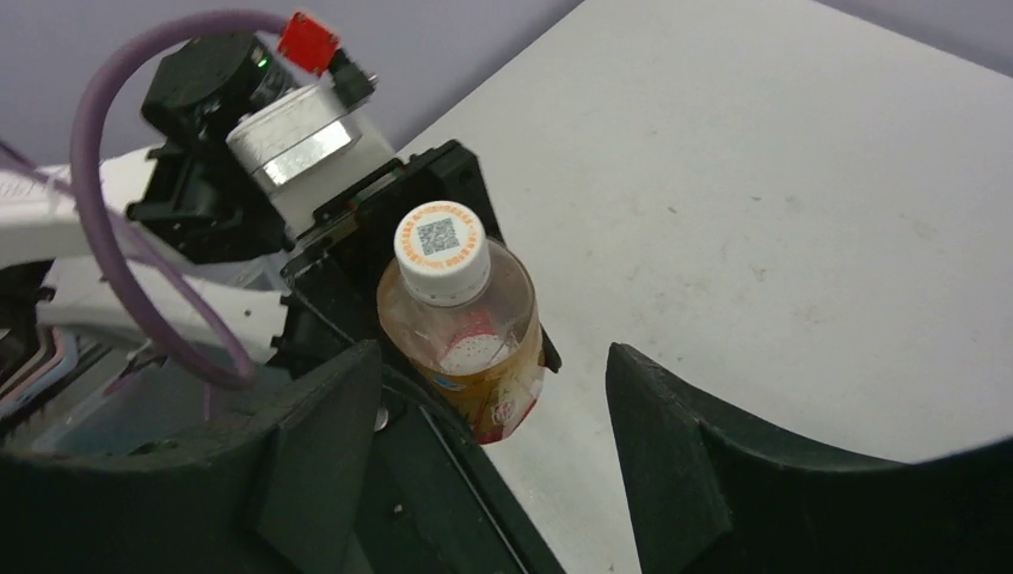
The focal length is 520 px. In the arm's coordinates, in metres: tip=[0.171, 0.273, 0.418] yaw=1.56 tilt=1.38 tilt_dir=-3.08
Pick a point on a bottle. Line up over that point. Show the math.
Bottle: pixel (455, 292)
Going straight down, the gripper lands at: (640, 498)
Gap right in the image: about -0.016 m
Gap up in the image: about 0.025 m
Image right, in the arm's axes = (cos(yaw), sin(yaw)) = (cos(1.56), sin(1.56)) = (0.011, 1.000)
Image up, in the arm's axes = (-sin(yaw), cos(yaw)) = (-1.000, 0.011)
Move = gap right * image right + gap up * image up = -0.016 * (0.011, 1.000) + 0.025 * (-1.000, 0.011) = (-0.025, -0.016) m
Goal = tip + move = (0.171, 0.273) + (-0.025, -0.016) = (0.146, 0.257) m
Length of the move = sqrt((-0.025)^2 + (-0.016)^2) = 0.030 m
Lined up to begin with (within 0.02 m)? 0.030 >= 0.02, so no
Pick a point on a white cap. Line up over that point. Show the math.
White cap: pixel (441, 245)
Going straight down, the gripper lands at: (640, 498)
Gap right in the image: about -0.015 m
Gap up in the image: about 0.035 m
Image right, in the arm's axes = (cos(yaw), sin(yaw)) = (cos(1.56), sin(1.56)) = (0.011, 1.000)
Image up, in the arm's axes = (-sin(yaw), cos(yaw)) = (-1.000, 0.011)
Move = gap right * image right + gap up * image up = -0.015 * (0.011, 1.000) + 0.035 * (-1.000, 0.011) = (-0.035, -0.015) m
Goal = tip + move = (0.171, 0.273) + (-0.035, -0.015) = (0.136, 0.258) m
Length of the move = sqrt((-0.035)^2 + (-0.015)^2) = 0.038 m
Lined up to begin with (within 0.02 m)? 0.038 >= 0.02, so no
